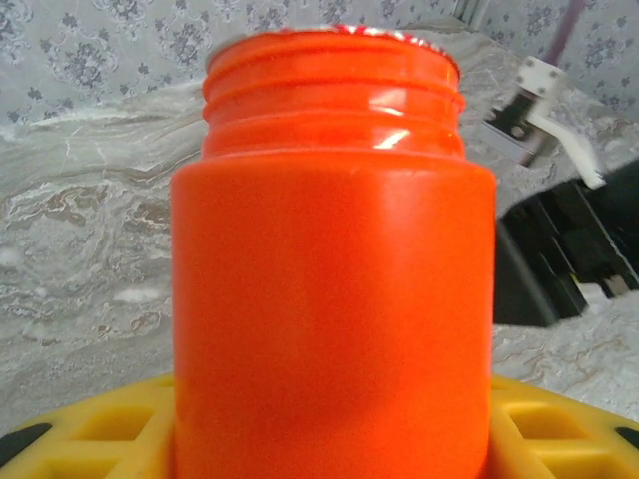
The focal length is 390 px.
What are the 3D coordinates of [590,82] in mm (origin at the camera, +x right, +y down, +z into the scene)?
(427, -253, 621)

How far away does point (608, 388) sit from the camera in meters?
0.305

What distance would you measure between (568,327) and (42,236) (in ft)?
1.495

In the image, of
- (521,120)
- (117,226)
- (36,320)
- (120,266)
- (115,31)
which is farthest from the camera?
(115,31)

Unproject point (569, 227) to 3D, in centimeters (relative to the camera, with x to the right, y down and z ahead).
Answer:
(11.9, -0.6, 18.9)

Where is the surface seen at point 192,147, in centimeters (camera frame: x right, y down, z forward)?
(-14.0, -9.9, 41.4)

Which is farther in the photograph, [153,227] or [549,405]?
[153,227]

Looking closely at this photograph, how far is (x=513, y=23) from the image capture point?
0.688m

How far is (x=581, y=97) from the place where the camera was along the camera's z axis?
0.583 meters

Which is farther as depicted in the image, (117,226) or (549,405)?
(117,226)

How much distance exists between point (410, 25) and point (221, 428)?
0.743 m

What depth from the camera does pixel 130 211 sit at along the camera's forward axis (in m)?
0.354

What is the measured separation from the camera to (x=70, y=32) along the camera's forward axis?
1.294 feet

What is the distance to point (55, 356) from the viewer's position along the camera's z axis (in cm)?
27.0

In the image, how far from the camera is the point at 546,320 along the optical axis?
0.192m

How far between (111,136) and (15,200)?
11.0 cm

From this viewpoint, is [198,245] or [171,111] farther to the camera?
[171,111]

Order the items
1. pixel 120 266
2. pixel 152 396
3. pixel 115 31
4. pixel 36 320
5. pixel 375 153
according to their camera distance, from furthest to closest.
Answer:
pixel 115 31, pixel 120 266, pixel 36 320, pixel 152 396, pixel 375 153

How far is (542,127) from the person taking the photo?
0.698 feet

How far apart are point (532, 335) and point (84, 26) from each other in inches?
20.57

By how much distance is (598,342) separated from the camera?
32.9 centimetres

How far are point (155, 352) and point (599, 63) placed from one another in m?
0.733
